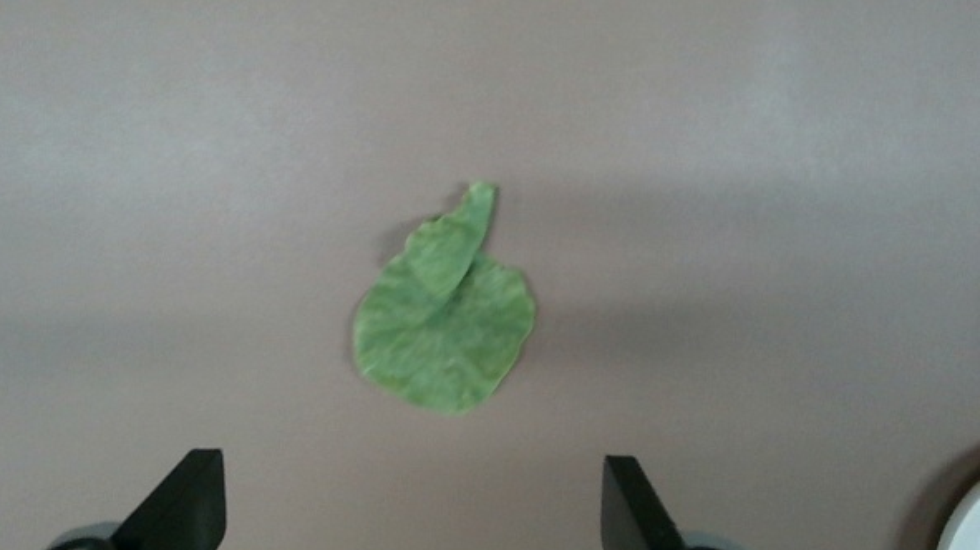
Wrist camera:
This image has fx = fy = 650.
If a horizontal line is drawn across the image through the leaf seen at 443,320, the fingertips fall below it.
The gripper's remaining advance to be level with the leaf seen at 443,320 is 24.2 cm.
